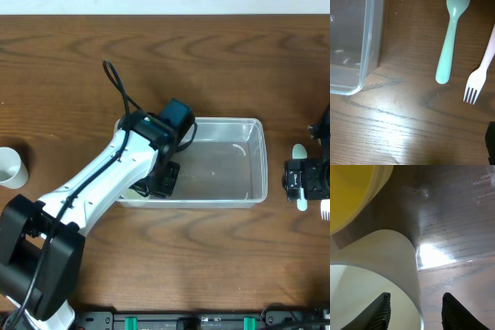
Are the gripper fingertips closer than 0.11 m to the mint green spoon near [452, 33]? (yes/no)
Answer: No.
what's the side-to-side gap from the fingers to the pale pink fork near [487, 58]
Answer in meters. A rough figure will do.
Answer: 0.12 m to the right.
